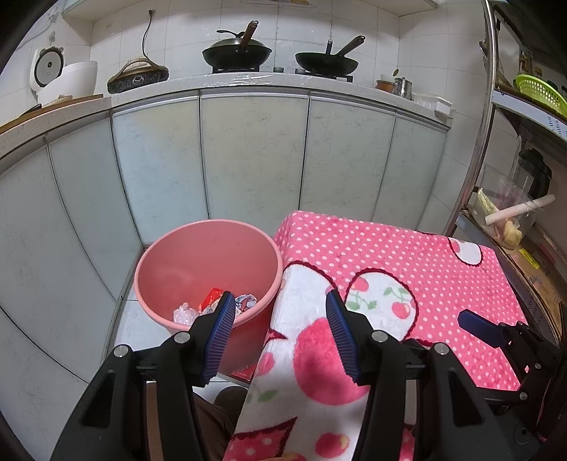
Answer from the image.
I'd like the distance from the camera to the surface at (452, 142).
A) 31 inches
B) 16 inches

A

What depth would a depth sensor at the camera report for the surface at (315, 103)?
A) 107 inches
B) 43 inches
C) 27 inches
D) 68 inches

C

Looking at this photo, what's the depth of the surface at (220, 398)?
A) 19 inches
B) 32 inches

A

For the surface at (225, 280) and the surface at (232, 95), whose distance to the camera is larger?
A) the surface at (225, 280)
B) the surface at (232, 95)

B

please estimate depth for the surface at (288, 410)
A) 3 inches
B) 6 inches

B

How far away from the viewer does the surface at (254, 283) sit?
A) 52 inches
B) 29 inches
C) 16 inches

C

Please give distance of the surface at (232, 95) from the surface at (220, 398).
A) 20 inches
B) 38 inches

B

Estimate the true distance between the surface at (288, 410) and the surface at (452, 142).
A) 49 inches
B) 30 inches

A

